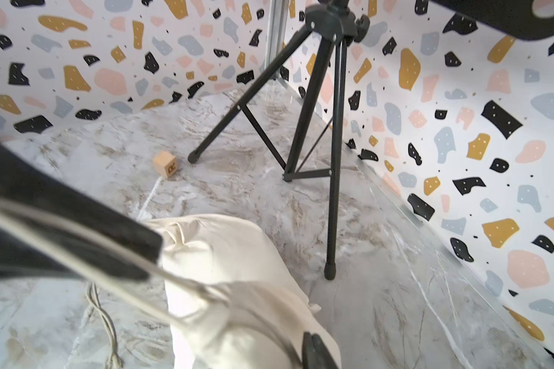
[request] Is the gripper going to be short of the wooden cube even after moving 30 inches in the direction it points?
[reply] no
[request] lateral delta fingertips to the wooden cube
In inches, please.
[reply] left by 7.9 inches
